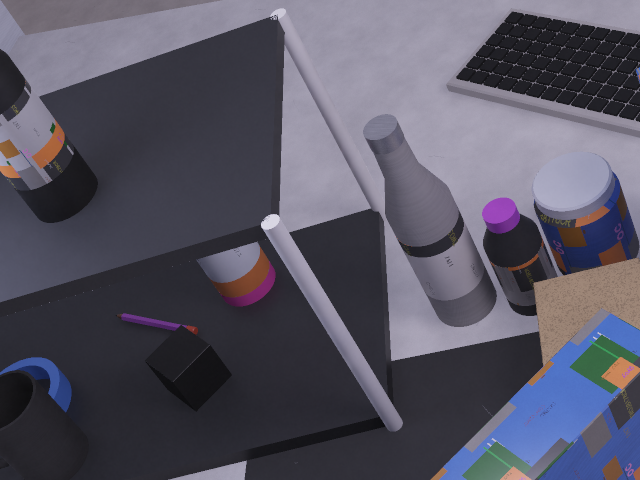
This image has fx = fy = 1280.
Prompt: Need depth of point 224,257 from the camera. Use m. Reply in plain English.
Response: Maybe 1.24 m.

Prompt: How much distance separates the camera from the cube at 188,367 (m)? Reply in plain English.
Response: About 1.19 m from the camera.

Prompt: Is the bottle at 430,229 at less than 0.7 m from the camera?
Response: nope

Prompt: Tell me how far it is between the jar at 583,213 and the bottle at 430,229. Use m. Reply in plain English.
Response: Approximately 0.13 m.

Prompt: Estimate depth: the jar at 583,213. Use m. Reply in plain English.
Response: It's about 1.08 m away.

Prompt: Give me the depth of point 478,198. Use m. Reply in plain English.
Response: It's about 1.28 m away.

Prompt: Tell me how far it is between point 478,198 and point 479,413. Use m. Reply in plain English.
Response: ~0.26 m

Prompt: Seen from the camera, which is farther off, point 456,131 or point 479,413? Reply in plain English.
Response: The farther one is point 456,131.

